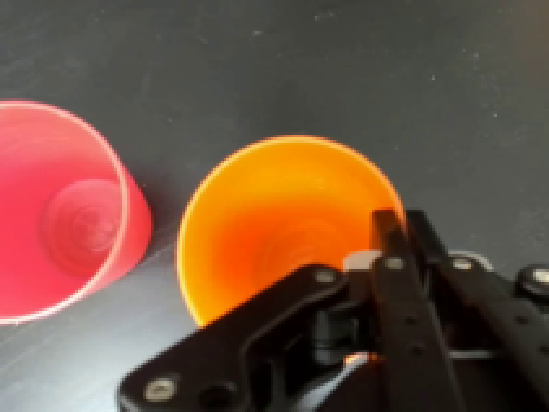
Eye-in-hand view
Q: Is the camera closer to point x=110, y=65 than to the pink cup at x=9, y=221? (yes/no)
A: no
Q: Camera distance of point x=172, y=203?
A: 259 mm
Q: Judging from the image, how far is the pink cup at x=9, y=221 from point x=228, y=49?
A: 138 mm
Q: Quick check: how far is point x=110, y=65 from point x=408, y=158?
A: 168 mm
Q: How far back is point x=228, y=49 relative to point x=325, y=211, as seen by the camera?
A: 61 mm
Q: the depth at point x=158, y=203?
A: 258 mm
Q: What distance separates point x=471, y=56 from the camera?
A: 273 mm
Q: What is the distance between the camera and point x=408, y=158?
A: 265 mm
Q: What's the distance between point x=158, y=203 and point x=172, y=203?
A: 7 mm
